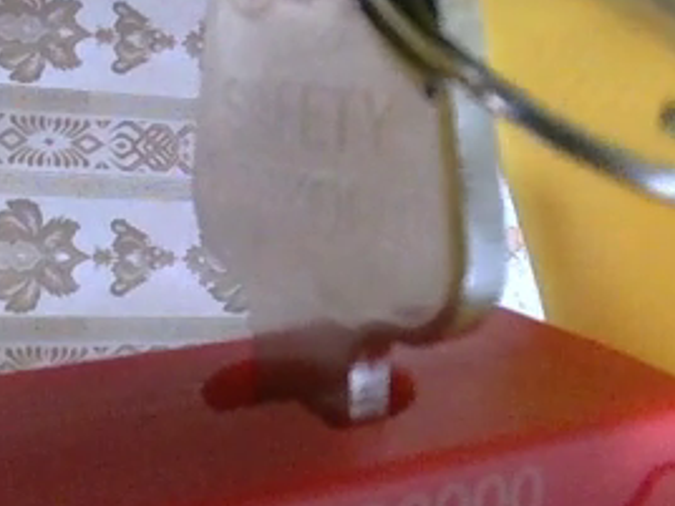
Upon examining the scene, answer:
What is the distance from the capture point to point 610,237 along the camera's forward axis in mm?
66

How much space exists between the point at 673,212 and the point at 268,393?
2.7cm

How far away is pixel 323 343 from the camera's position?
49 mm

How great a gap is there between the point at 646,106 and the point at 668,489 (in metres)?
0.02

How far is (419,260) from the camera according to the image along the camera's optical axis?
44mm

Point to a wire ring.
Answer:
[656, 79]

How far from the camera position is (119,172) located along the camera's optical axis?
612 mm

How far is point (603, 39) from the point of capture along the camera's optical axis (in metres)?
0.06

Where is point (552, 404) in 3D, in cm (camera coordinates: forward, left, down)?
(4.9, -1.1, 0.7)

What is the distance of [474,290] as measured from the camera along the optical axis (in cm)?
4.3

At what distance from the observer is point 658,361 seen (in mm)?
65

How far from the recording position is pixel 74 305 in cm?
59.4

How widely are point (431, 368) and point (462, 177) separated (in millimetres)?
14

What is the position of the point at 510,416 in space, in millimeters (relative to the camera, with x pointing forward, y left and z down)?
(48, -8, 8)

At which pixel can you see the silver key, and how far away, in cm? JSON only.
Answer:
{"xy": [328, 164], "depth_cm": 4.7}

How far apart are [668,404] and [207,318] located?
0.59 meters
